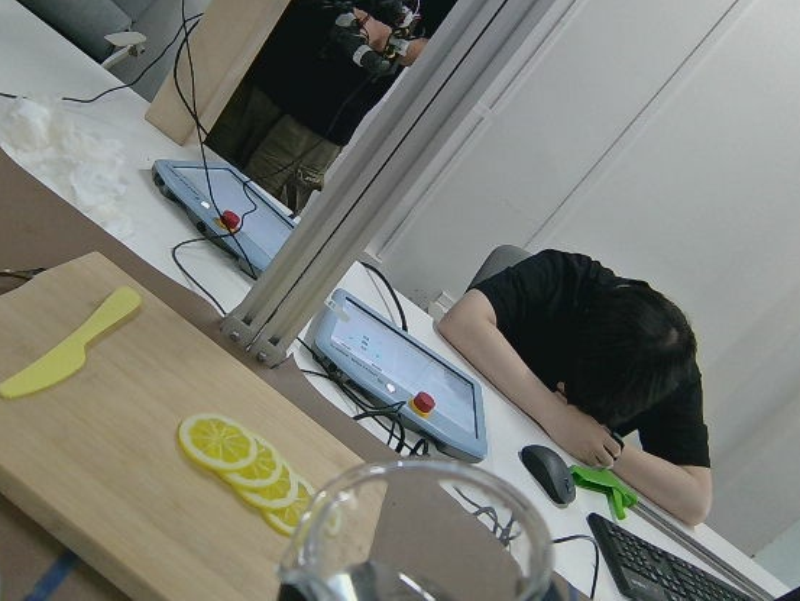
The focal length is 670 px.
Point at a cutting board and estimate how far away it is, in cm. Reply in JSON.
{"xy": [84, 452], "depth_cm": 41.7}
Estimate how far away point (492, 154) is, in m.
2.44
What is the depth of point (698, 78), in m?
2.25
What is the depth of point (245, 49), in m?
1.22
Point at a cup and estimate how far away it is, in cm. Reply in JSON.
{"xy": [431, 529], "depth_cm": 12.9}
